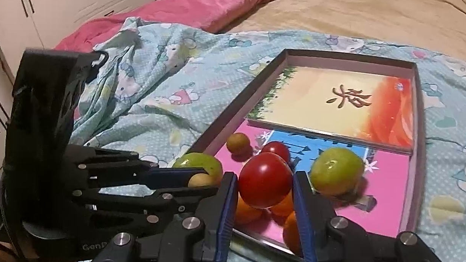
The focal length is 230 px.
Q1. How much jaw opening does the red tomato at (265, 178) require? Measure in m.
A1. approx. 0.029 m

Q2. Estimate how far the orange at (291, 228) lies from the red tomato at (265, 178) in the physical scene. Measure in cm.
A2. approx. 6.4 cm

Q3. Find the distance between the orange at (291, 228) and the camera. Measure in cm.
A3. approx. 15.0 cm

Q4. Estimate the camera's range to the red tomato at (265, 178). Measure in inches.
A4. approx. 4.4 in

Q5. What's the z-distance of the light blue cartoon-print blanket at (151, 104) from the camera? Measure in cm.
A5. approx. 34.6 cm

